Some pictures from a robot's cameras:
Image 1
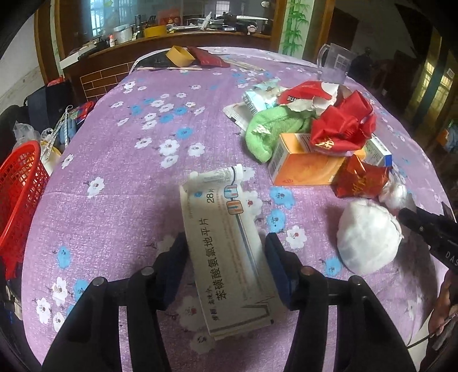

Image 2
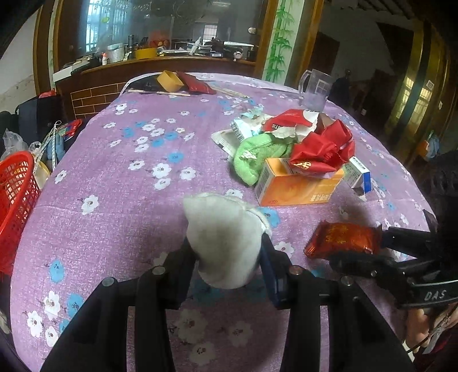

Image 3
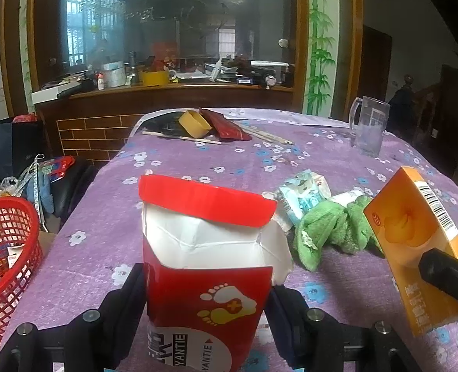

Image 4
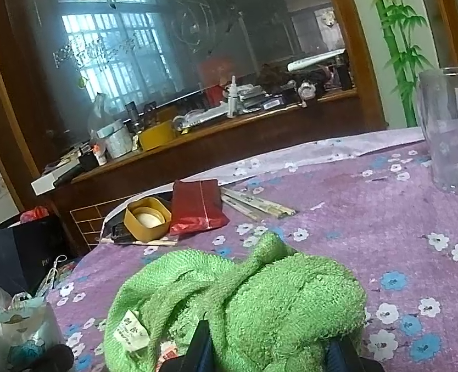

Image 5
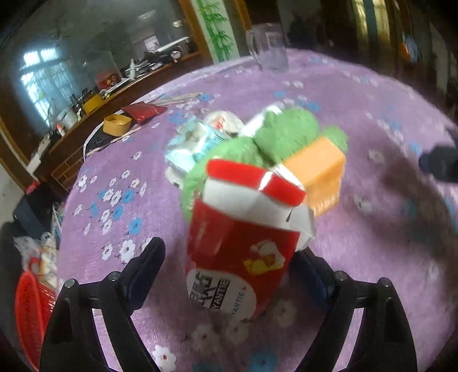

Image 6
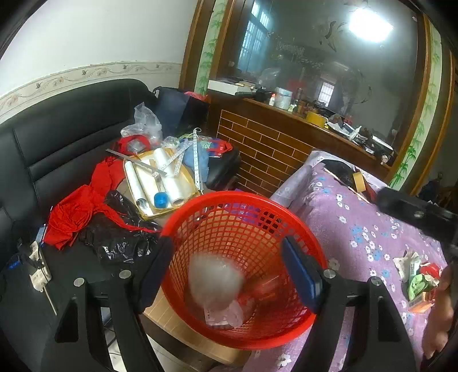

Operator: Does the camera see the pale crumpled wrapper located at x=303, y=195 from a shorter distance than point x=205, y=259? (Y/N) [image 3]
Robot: N
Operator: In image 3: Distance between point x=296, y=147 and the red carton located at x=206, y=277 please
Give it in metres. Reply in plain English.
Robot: Looks like 0.501 m.
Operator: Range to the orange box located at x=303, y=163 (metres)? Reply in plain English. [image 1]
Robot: It's roughly 0.140 m from the lens.
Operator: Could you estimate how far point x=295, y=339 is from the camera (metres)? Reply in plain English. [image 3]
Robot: The camera is 0.065 m from point x=295, y=339.
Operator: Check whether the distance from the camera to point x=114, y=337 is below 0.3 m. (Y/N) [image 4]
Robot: Y
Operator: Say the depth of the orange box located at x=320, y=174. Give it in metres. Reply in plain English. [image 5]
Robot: Depth: 0.102 m.
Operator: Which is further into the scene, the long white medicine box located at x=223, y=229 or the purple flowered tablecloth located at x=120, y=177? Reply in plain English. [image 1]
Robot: Farther: the purple flowered tablecloth
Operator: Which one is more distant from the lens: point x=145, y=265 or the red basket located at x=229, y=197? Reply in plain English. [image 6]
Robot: The red basket located at x=229, y=197 is further away.
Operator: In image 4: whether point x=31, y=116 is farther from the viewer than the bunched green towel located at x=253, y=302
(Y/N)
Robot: Y
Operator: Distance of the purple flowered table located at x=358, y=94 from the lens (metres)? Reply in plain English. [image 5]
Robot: It's roughly 0.243 m from the lens.
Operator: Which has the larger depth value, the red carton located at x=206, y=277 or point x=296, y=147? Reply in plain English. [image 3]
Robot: Point x=296, y=147 is more distant.
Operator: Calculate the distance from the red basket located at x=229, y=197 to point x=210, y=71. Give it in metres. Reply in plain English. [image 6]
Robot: Best guess: 1.027 m.
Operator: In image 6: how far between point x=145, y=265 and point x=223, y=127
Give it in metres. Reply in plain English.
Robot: About 1.073 m apart.
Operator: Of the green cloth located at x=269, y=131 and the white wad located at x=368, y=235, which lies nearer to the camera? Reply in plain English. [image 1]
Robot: It looks like the white wad is nearer.
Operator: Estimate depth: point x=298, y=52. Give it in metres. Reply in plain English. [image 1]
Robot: About 0.732 m.
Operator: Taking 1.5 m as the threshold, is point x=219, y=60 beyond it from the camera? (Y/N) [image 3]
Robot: N
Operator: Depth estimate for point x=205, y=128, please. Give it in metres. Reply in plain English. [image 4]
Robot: About 0.893 m.
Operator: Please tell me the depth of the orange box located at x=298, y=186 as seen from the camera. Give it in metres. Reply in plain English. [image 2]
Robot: Approximately 0.167 m.
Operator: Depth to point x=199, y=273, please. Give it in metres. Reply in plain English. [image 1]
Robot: Looks like 0.104 m.
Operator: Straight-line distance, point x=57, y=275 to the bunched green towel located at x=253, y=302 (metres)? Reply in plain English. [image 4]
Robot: Best guess: 1.235 m.
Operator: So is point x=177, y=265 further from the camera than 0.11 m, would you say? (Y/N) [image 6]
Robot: Y
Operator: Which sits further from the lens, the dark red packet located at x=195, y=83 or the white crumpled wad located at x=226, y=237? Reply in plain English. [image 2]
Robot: The dark red packet lies farther out.
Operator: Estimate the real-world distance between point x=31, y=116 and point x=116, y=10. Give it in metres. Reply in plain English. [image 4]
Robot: About 0.572 m apart.
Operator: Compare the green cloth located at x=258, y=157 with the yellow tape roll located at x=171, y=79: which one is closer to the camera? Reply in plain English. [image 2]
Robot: The green cloth is closest.
